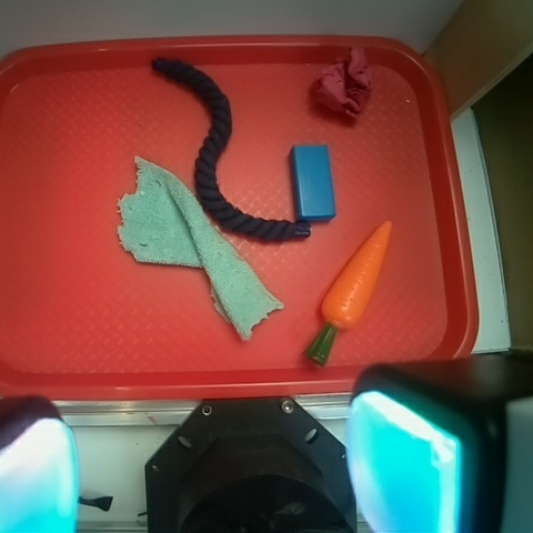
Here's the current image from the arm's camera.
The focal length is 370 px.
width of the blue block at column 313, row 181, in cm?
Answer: around 3.1 centimeters
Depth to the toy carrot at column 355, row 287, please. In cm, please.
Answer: around 28.2 centimeters
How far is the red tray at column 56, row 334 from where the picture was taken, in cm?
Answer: around 28.6 centimeters
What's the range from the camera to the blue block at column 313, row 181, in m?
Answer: around 0.291 meters
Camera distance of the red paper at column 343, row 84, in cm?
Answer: around 28.5 centimeters
